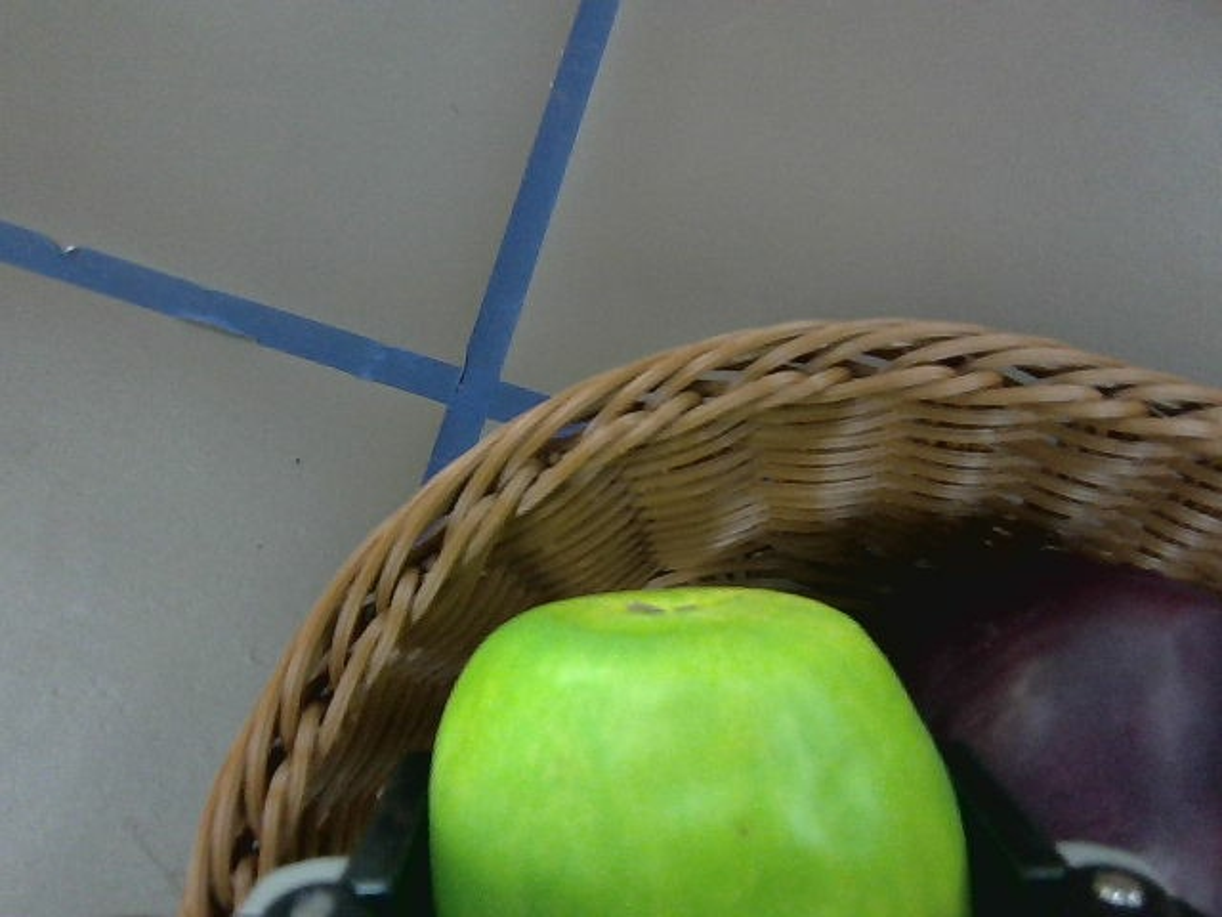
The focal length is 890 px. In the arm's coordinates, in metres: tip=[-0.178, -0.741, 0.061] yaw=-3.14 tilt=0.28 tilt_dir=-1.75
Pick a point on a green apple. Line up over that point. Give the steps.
Green apple: at (697, 765)
Spot straight below the gripper: (680, 778)
Gap right in the picture ≈ 0.000 m
Gap up in the picture ≈ 0.007 m
Picture right, in the arm's axes = (cos(yaw), sin(yaw)) = (cos(-3.14), sin(-3.14)) = (-1.000, -0.002)
Picture up, in the arm's axes = (-sin(yaw), cos(yaw)) = (0.002, -1.000)
Move = gap right × picture right + gap up × picture up = 0.000 × (-1.000, -0.002) + 0.007 × (0.002, -1.000) = (0.000, -0.007) m
Goal = tip + move = (-0.178, -0.741) + (0.000, -0.007) = (-0.178, -0.748) m
Length of the move = √(0.000² + (-0.007)²) = 0.007 m
Lined up already (within 0.02 m)? 0.007 < 0.02, so yes
